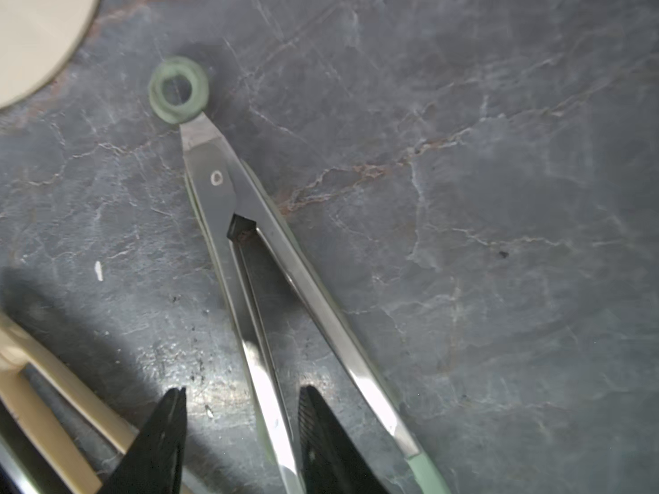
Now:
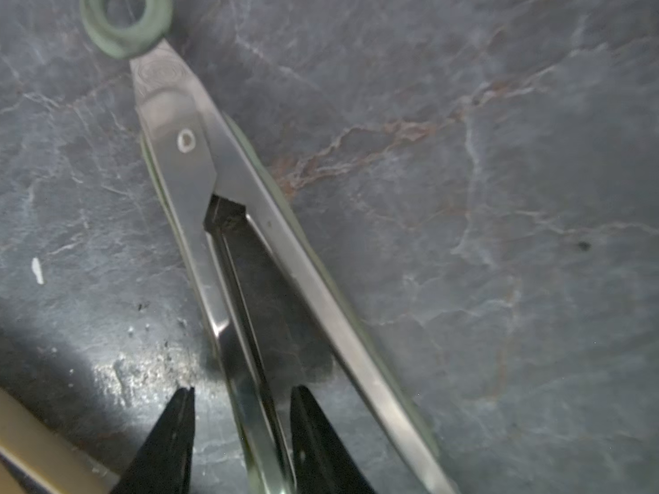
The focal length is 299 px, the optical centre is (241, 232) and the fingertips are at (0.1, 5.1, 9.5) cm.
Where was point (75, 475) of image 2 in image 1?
[121, 431]
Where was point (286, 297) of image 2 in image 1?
[285, 293]
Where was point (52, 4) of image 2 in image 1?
[123, 84]
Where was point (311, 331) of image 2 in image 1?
[304, 318]
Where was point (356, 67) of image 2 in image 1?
[332, 128]
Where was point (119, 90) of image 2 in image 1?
[166, 141]
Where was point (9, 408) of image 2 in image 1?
[72, 377]
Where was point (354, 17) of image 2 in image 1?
[330, 94]
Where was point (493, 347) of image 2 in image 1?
[442, 332]
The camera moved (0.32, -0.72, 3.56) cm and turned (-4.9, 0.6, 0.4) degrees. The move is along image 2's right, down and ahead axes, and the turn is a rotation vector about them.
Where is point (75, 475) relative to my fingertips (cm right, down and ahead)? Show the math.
Match in image 1: (121, 431)
Lens distortion: small
Corrected for the turn = (121, 431) rotated by (4.9, -0.6, -0.4) degrees = (125, 398)
Shift in y = 398 − 475 = -77 px
Pixels from centre = 398 − 232 = 166 px
Depth = (focal length × move down − pixels from centre × move ahead) / shift = (299 × (-0.72) − 166 × 3.56) / (-77) = (-215.28 − 590.96) / (-77) = -806.24 / (-77) = 10.5 cm
Right of the camera ≈ -5.8 cm
Down from the camera ≈ 8.0 cm
Offset = (right, down, depth) − fingertips = (-5.8, 8.0, 10.5) − (0.1, 5.1, 9.5) = (-5.9, 2.9, 1.0) cm
If I closed now, would that point be between the fingertips? no
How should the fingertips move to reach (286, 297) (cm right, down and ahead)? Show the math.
Match in image 1: (285, 293)
Lens distortion: small
Corrected for the turn = (285, 293) rotated by (4.9, -0.6, -0.4) degrees = (282, 266)
Shift in y = 266 − 297 = -31 px
Pixels from centre = 266 − 232 = 34 px
Depth = (focal length × move down − pixels from centre × move ahead) / shift = (299 × (-0.72) − 34 × 3.56) / (-31) = (-215.28 − 121.04) / (-31) = -336.32 / (-31) = 10.8 cm
Right of the camera = (x − centre x) × depth / focal length = (286 − 241) × 10.8 / 299 = 1.6 cm
Down from the camera = (y − centre y) × depth / focal length = (297 − 232) × 10.8 / 299 = 2.3 cm
Offset = (right, down, depth) − fingertips = (1.6, 2.3, 10.8) − (0.1, 5.1, 9.5) = (1.5, -2.8, 1.3) cm
If I closed now, would that point be between the fingertips? no
